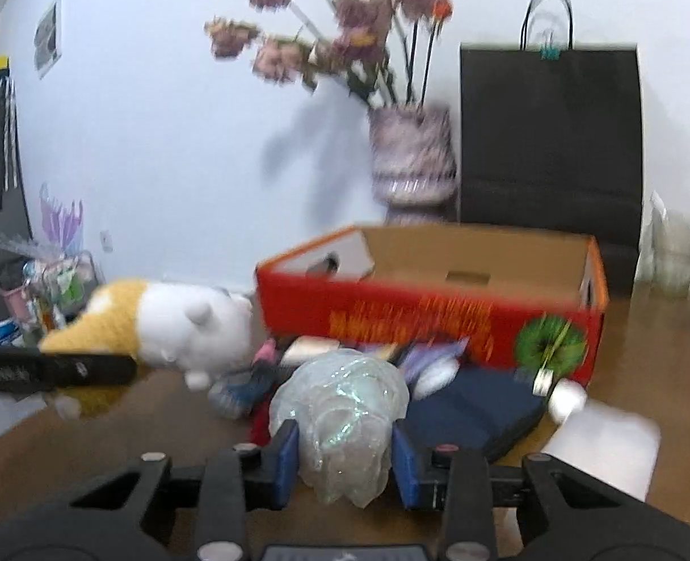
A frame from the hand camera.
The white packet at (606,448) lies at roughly 17.2 centimeters from the camera.
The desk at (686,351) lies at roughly 31.6 centimeters from the camera.
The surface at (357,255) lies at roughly 58.3 centimeters from the camera.
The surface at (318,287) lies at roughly 38.2 centimeters from the camera.
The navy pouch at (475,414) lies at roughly 23.1 centimeters from the camera.
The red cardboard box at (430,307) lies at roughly 33.2 centimeters from the camera.
